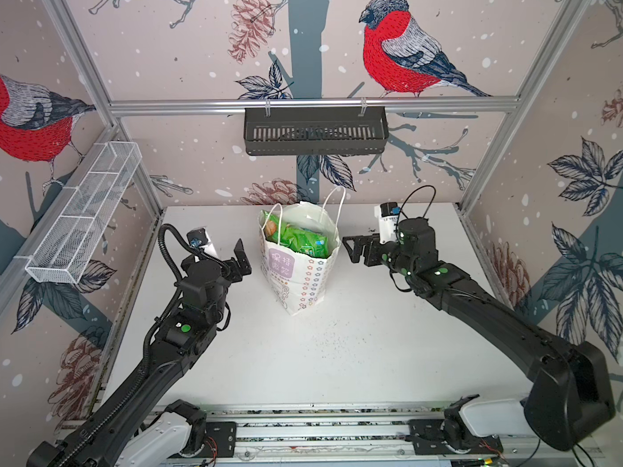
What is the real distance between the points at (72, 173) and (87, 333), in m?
0.422
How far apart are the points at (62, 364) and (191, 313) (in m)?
0.458
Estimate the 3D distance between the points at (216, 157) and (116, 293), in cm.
54.0
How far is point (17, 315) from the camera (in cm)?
66.0
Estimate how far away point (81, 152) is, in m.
0.859
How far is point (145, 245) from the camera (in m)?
1.187
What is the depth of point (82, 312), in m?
0.850
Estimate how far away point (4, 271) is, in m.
0.615
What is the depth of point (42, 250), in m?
0.670
